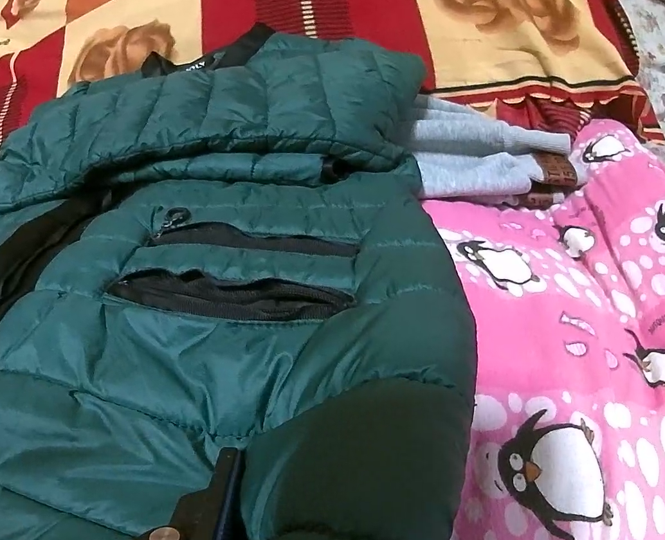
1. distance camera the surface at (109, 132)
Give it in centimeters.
29.0cm.
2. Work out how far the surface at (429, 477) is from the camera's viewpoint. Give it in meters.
0.074m.
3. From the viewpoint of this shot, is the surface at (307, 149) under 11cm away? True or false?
False.
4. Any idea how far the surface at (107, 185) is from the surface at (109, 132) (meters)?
0.052m.
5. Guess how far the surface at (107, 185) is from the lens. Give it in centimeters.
28.2cm.
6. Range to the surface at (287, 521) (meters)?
0.067m.
